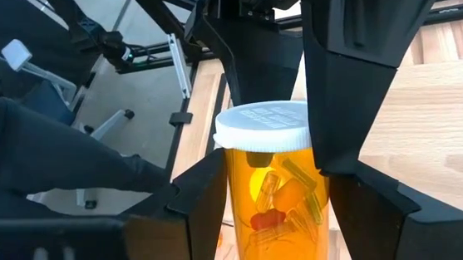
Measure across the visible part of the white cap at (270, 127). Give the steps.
Real span ≈ 3.1 cm
Edges: (216, 130), (308, 125)
Span in the image = sqrt((308 - 216)^2 + (130 - 125)^2) = 92 px
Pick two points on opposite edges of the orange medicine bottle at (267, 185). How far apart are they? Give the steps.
Real span ≈ 3.1 cm
Edges: (230, 193), (320, 174)
Span in the image = sqrt((320 - 230)^2 + (193 - 174)^2) = 92 px
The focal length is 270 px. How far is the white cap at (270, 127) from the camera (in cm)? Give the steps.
Depth = focal length * real span / span in the image = 270 * 3.1 / 92 = 9.1 cm
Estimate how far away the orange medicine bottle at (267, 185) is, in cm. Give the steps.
Depth = focal length * real span / span in the image = 270 * 3.1 / 92 = 9.1 cm
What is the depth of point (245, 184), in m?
0.089
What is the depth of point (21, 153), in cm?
69.4
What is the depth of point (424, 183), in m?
0.270
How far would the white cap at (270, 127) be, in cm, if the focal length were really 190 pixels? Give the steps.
Depth = focal length * real span / span in the image = 190 * 3.1 / 92 = 6.4 cm
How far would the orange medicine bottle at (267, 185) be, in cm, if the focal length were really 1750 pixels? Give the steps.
Depth = focal length * real span / span in the image = 1750 * 3.1 / 92 = 59.0 cm
